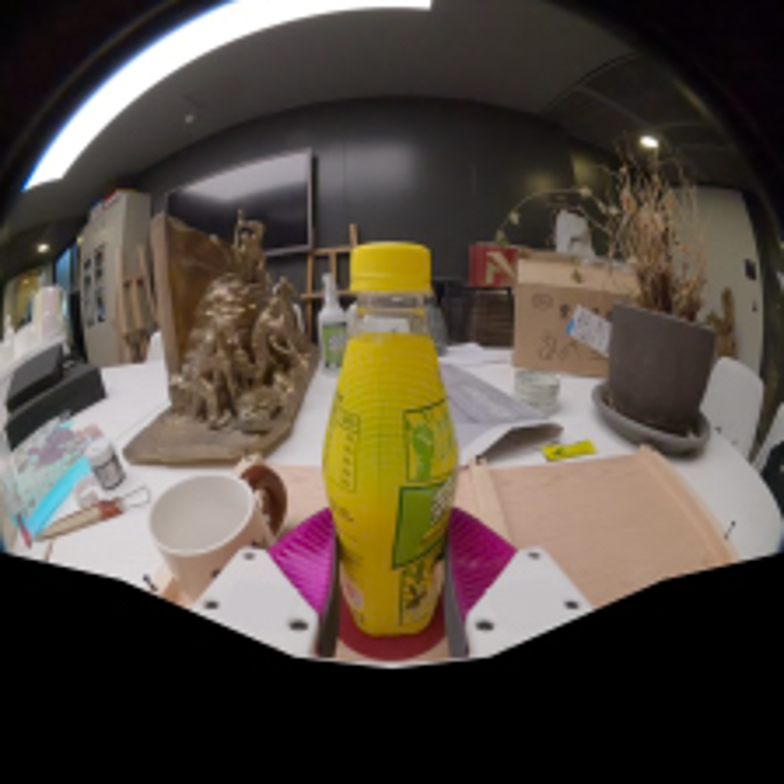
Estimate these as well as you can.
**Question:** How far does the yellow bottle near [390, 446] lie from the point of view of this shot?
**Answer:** 9.8 cm or so.

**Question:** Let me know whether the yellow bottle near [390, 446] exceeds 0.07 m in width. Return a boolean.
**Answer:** false

